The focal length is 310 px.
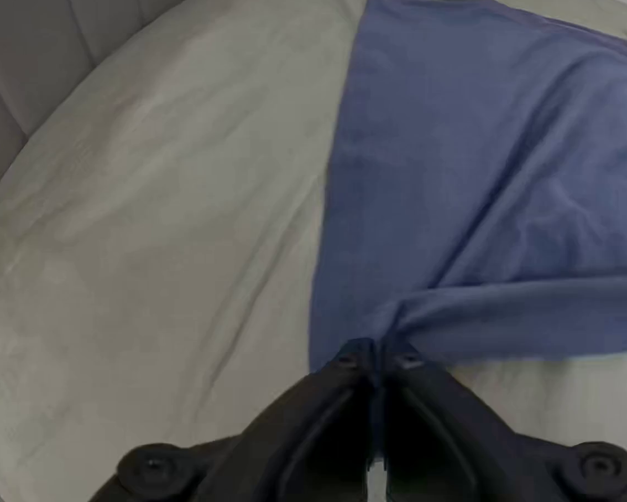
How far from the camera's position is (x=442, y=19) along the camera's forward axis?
271 millimetres

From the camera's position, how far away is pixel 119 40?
0.404 metres

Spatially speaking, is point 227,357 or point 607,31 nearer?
point 227,357

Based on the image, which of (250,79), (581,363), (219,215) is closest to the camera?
(581,363)

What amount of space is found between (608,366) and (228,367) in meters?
0.193

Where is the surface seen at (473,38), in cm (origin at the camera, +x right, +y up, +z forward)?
(16.0, 22.3, 24.8)

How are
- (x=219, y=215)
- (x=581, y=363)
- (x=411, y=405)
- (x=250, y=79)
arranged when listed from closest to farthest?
(x=411, y=405) < (x=581, y=363) < (x=219, y=215) < (x=250, y=79)

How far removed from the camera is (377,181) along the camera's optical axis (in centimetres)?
18.0

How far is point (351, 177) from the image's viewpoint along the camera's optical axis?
18.3 centimetres

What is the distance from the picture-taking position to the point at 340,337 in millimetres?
141

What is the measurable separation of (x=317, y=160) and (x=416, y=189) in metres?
0.064

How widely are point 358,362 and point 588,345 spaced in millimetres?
126

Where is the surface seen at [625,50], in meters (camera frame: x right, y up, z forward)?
(0.431, 0.278, 0.221)

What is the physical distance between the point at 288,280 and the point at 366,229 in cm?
4.9

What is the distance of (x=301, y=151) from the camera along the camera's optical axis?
0.197 metres

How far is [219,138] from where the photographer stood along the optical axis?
0.713 ft

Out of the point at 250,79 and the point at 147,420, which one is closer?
the point at 147,420

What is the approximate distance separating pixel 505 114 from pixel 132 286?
28.0cm

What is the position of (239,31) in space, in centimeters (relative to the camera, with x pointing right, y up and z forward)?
(-10.5, 26.3, 32.1)

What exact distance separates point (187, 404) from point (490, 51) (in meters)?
0.369

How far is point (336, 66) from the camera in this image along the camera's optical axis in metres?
0.243

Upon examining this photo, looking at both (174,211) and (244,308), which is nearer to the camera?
(244,308)

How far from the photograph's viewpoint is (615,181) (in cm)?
15.0
